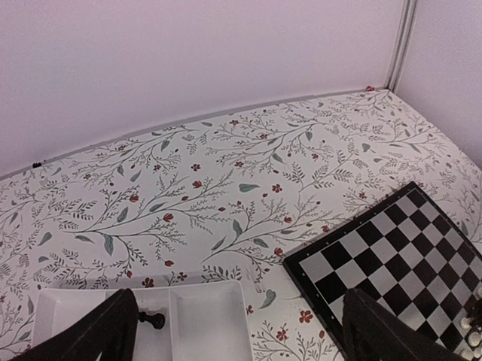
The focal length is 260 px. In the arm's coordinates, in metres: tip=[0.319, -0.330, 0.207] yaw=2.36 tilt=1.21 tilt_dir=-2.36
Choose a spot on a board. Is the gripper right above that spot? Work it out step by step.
Board: pixel (402, 252)
Spot straight below the gripper: (238, 350)
Error right in the image ≈ 0.222 m
Error up in the image ≈ 0.101 m
Image right, in the arm's axes = (cos(yaw), sin(yaw)) = (cos(2.36), sin(2.36)) = (-0.710, 0.704)
Image up, in the arm's axes = (-sin(yaw), cos(yaw)) = (-0.704, -0.710)
Move = error right × image right + error up × image up = 0.222 × (-0.710, 0.704) + 0.101 × (-0.704, -0.710) = (-0.229, 0.085) m
New position = tip + move = (0.319, -0.330) + (-0.229, 0.085) = (0.090, -0.245) m
Distance to move = √((-0.229)² + 0.085²) = 0.244 m
Lined up (within 0.02 m)? 0.244 ≥ 0.02, so no
